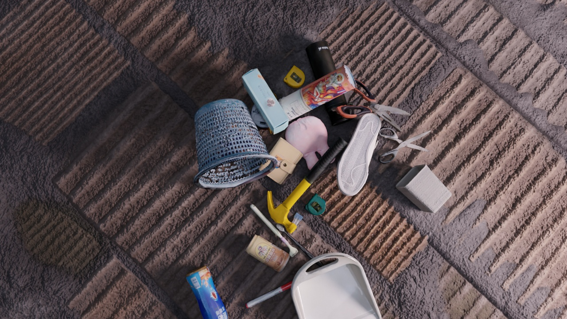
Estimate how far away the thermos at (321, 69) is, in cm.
119.6
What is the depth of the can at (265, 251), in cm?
113.5
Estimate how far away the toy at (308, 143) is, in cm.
117.4
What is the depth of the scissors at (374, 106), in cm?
113.3
